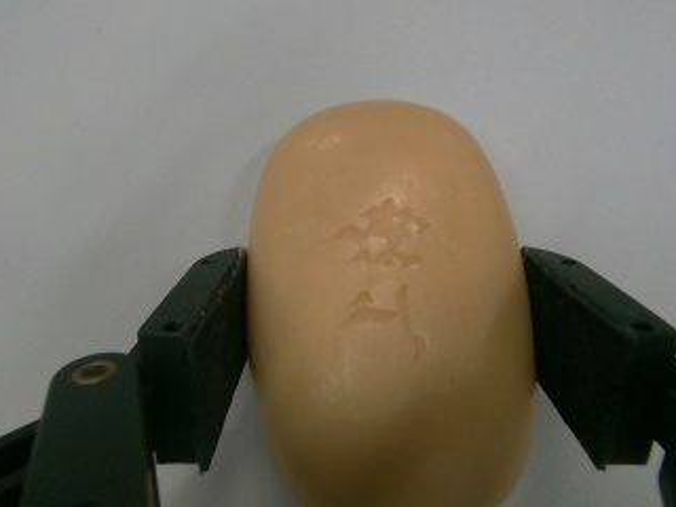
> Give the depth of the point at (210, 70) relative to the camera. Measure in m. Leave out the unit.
0.135
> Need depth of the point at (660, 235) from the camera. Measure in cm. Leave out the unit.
11.5
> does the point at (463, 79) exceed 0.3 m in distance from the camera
No.
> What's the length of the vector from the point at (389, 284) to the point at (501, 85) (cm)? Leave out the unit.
8.3
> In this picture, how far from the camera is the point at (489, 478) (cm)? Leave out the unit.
7.7
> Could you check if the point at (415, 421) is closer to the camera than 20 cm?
Yes.
